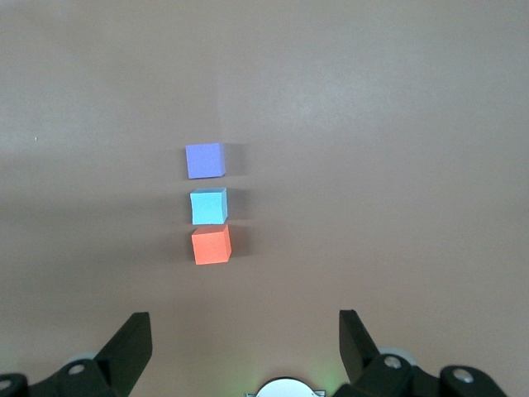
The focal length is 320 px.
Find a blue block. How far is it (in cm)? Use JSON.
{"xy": [204, 156], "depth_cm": 57.0}
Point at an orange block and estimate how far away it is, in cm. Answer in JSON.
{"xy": [212, 246], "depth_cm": 60.3}
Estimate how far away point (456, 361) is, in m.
0.705
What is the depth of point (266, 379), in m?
0.722
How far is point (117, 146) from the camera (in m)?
0.628
